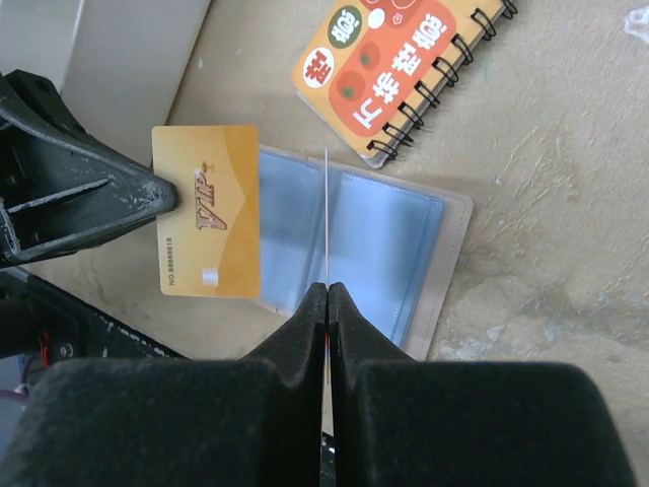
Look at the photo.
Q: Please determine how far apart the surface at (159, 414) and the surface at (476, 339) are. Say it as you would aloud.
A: eight inches
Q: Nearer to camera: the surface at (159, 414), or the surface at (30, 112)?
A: the surface at (159, 414)
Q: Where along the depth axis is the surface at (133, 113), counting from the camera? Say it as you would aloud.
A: eleven inches
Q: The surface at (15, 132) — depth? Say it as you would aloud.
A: eight inches
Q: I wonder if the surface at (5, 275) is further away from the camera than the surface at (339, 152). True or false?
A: true
